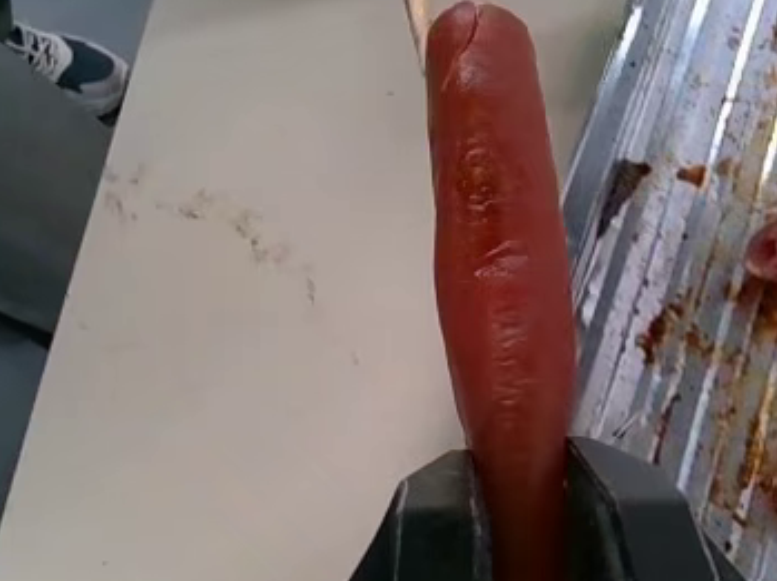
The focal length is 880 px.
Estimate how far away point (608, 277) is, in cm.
18.8
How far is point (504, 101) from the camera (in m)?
0.099
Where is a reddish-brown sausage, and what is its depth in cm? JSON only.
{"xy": [499, 257], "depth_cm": 9.4}
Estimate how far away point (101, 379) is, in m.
0.175
